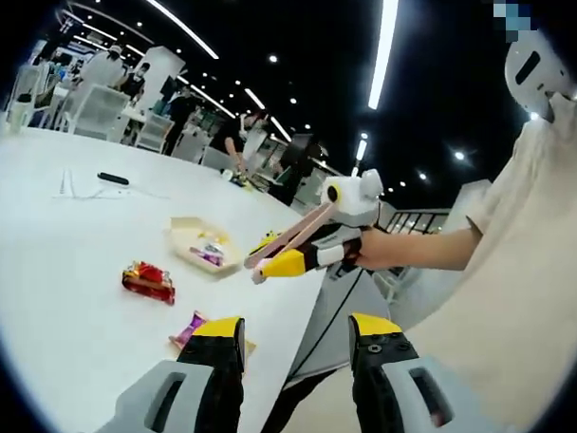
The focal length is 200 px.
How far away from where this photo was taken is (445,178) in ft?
10.376

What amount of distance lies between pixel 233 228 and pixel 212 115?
472.9cm

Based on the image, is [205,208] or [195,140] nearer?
[205,208]

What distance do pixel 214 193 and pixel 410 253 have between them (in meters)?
0.926

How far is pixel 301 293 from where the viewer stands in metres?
0.556

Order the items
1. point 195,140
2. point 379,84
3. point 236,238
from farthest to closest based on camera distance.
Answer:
1. point 195,140
2. point 379,84
3. point 236,238

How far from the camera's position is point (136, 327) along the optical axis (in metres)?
0.181

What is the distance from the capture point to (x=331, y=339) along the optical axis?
1.116 feet

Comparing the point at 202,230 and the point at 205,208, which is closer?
the point at 202,230

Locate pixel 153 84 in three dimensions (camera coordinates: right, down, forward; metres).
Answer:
(-3.231, -3.183, 3.187)

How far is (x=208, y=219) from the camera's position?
0.648 meters

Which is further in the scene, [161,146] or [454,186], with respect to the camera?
[454,186]

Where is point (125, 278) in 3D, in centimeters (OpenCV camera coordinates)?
(-24.3, 8.9, 21.5)

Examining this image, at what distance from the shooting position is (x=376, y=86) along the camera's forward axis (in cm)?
188.2

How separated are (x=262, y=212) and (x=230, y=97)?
14.907ft

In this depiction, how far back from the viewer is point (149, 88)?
316.1cm

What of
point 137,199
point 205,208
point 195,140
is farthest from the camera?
point 195,140

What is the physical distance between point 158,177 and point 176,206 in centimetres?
24.9

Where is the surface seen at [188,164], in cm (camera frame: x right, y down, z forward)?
(-67.7, -35.3, 121.3)

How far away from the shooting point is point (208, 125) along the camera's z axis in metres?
4.330

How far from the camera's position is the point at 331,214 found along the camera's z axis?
10.50 inches

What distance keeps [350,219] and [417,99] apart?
294.8 cm

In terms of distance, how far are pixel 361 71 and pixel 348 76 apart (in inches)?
11.90
